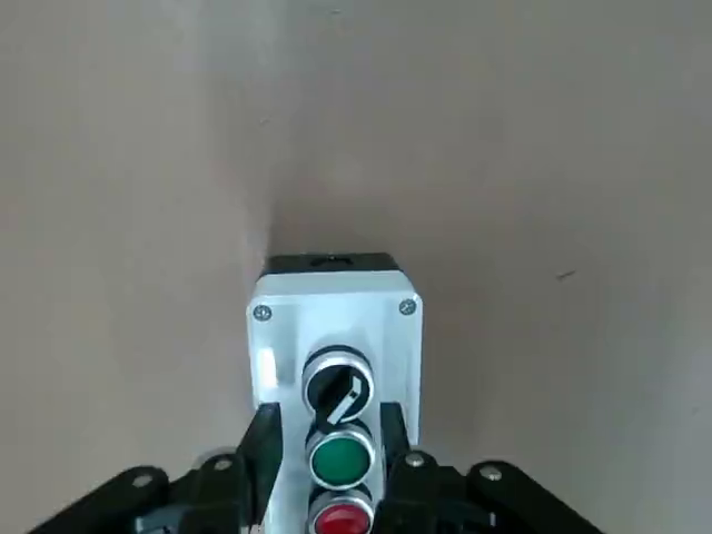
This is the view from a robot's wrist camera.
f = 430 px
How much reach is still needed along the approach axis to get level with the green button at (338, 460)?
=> Close to 1.6 cm.
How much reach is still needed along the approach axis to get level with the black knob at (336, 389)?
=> Close to 0.7 cm.
